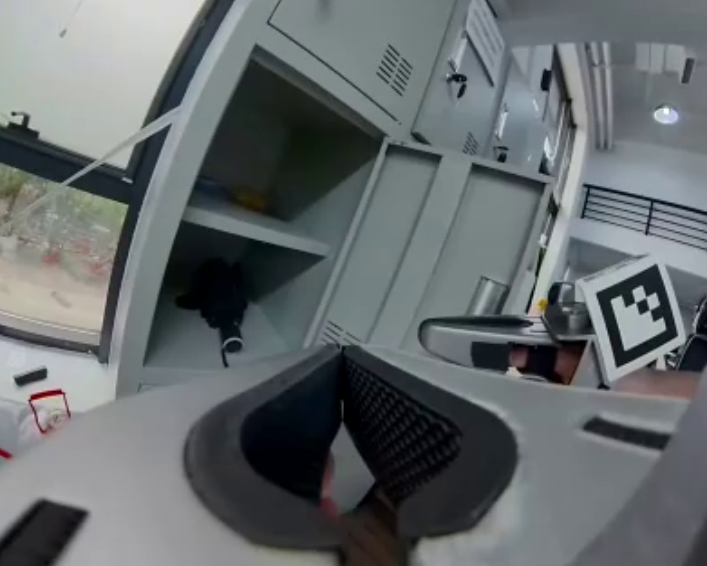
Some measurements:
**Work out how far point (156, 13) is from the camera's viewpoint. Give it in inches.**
18.4

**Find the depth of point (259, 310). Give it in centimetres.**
62.1

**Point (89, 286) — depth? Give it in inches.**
29.9

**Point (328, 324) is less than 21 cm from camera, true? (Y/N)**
N

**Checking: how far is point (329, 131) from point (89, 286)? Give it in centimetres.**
101.2

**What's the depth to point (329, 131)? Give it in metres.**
0.525

